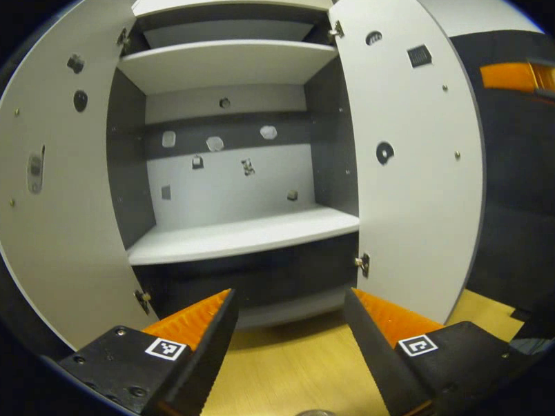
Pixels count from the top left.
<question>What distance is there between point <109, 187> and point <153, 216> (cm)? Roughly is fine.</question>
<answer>~28 cm</answer>
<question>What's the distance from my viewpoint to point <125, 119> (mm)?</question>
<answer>~362 mm</answer>
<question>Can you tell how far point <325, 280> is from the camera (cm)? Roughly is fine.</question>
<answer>~48 cm</answer>
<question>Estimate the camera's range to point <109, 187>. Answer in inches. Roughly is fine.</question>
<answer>~11 in</answer>
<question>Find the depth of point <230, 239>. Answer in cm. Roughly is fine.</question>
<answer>~42 cm</answer>
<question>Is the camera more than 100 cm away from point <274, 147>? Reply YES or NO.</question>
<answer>NO</answer>
